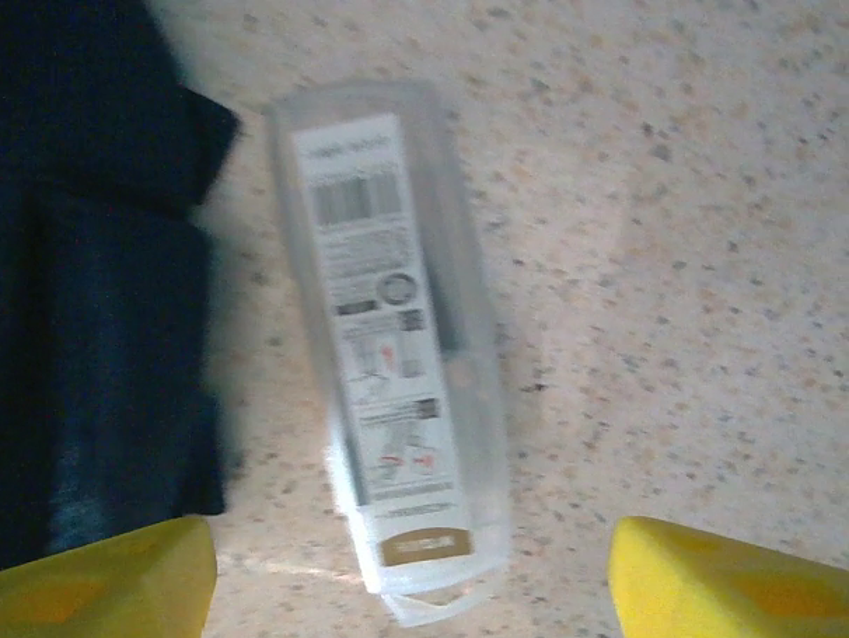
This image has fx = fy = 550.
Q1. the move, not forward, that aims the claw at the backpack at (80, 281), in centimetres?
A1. 7.1 cm left and 3.2 cm up

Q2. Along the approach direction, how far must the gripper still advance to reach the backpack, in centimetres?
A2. 4.3 cm

